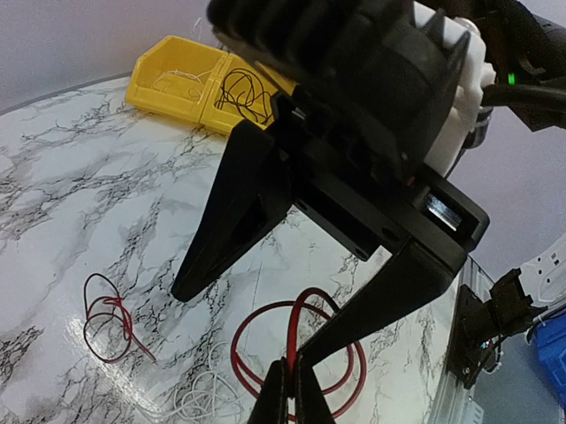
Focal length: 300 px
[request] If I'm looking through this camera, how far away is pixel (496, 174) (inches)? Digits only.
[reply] 19.0
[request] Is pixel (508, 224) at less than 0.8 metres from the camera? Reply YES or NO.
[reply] YES
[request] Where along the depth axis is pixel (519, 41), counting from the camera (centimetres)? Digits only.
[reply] 9.2
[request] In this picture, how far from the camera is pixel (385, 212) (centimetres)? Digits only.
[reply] 9.4
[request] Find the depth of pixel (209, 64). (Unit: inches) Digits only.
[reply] 19.3
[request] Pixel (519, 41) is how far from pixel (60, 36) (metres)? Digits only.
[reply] 0.531
